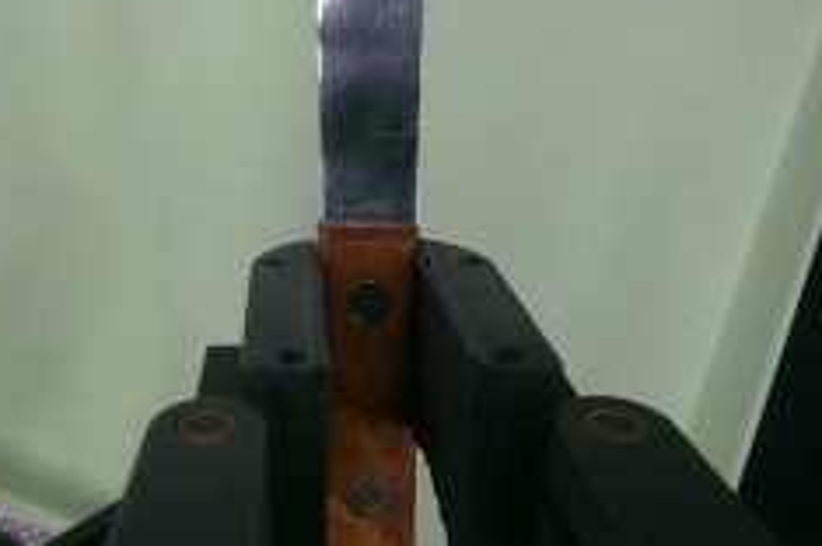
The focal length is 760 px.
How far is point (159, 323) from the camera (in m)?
0.165
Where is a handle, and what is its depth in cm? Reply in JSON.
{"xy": [369, 358], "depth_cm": 9.7}
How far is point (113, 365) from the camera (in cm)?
16.2
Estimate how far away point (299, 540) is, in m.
0.076
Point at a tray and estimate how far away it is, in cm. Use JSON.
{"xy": [1, 96], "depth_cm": 16.1}
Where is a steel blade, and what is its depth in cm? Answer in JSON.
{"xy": [372, 43], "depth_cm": 9.1}
